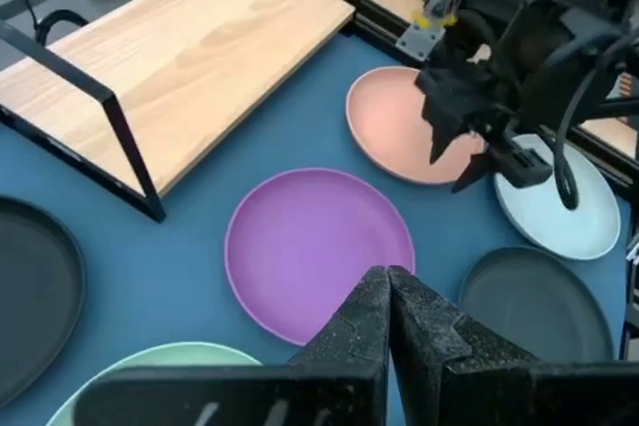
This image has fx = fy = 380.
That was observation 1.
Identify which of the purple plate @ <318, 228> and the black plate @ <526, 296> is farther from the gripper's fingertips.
The black plate.
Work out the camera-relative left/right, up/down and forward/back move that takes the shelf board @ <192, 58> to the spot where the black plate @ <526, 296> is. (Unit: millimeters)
Right 385 millimetres / down 273 millimetres / forward 17 millimetres.
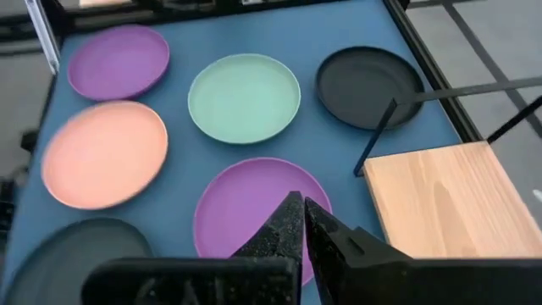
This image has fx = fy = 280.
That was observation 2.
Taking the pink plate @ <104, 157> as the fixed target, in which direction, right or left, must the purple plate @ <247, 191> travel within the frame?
Left.
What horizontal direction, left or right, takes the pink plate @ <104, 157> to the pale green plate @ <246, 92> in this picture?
Right.
